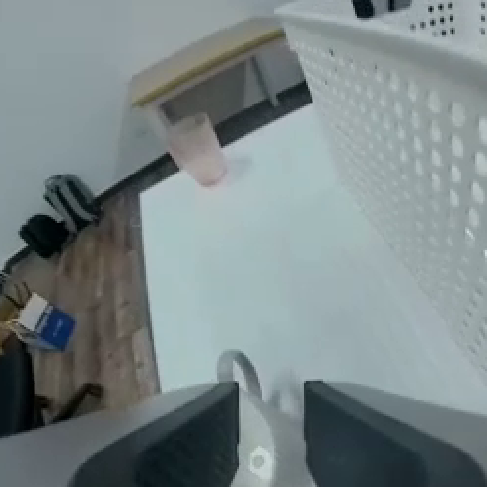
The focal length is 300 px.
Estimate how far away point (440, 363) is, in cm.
20.9
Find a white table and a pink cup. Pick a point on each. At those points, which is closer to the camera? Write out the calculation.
White table: at (239, 269), depth: about 34.6 cm
Pink cup: at (198, 148), depth: about 41.9 cm
Comparison: 34.6 < 41.9
Closer to the camera: white table
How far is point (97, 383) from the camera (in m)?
1.22
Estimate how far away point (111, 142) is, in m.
2.13
